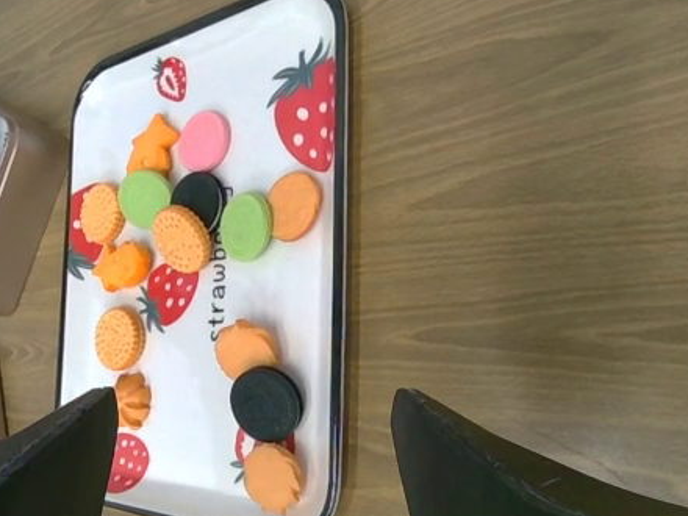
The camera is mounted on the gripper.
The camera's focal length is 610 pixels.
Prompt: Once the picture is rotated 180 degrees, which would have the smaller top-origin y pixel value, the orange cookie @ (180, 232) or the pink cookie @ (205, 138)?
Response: The orange cookie

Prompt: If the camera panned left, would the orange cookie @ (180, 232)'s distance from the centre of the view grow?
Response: No

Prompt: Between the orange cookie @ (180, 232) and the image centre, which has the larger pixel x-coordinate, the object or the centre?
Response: The centre

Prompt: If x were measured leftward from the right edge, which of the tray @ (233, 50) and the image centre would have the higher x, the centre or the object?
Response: The object

